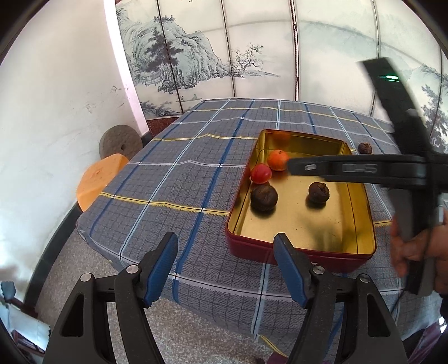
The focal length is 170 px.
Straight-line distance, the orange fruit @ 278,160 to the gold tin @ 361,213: 161 mm.
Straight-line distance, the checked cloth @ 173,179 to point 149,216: 86 mm.
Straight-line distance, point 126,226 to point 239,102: 585 mm.
